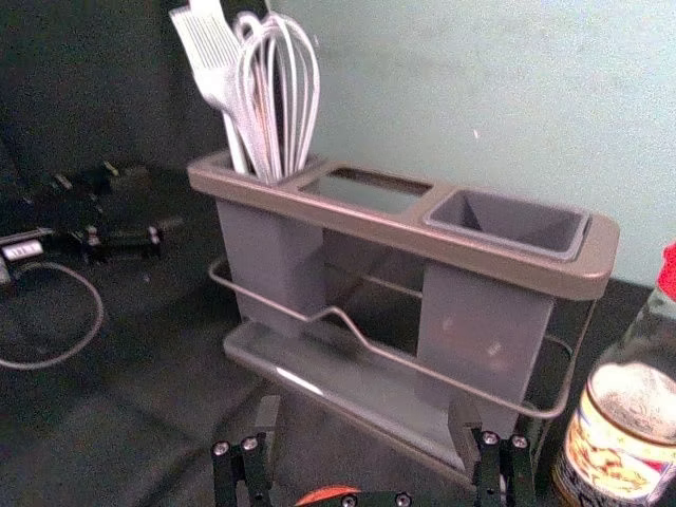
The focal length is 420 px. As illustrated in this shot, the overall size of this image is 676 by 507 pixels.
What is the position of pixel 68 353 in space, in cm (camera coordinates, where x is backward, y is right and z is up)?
(-33.6, -22.0, -8.1)

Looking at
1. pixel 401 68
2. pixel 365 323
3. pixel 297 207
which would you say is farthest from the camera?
pixel 401 68

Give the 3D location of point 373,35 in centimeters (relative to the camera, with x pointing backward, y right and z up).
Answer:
(-72.0, 6.3, 38.2)

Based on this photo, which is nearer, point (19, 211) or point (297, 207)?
point (297, 207)

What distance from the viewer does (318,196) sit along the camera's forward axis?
0.22 meters

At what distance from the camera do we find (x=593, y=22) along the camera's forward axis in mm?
562

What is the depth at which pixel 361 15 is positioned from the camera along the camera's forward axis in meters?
0.71

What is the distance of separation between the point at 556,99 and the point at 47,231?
67.1 cm

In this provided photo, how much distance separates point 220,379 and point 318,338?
8.4cm

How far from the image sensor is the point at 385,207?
2.878ft

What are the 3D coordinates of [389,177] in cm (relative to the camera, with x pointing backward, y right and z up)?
(-24.4, 3.0, 4.5)

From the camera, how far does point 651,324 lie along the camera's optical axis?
0.17 meters

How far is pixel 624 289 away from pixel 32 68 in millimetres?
840

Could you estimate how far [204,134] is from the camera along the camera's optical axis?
83.9cm

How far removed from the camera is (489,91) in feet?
2.19

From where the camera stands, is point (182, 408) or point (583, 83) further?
point (583, 83)

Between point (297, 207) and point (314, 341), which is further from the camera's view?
point (314, 341)

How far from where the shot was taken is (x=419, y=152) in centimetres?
78.2

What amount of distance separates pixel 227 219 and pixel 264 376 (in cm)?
12.9

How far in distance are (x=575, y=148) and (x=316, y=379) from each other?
0.57m

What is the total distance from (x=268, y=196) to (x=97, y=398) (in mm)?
217

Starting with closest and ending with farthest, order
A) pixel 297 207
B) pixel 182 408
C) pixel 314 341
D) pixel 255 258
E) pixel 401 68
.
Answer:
1. pixel 297 207
2. pixel 255 258
3. pixel 182 408
4. pixel 314 341
5. pixel 401 68

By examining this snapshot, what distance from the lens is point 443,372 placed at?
0.23m
